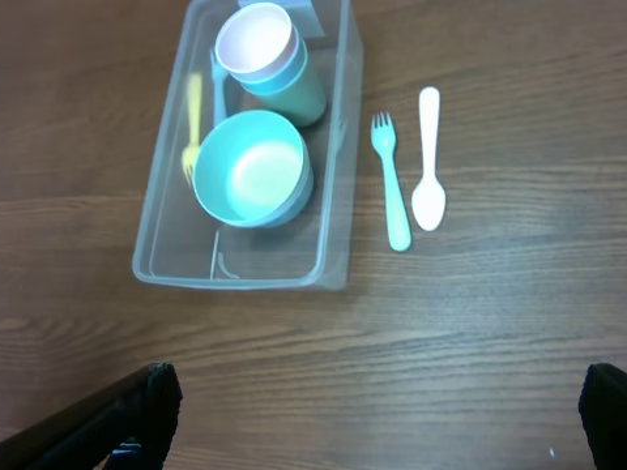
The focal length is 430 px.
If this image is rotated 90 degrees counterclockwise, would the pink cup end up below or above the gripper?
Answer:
below
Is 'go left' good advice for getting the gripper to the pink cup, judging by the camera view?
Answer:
yes
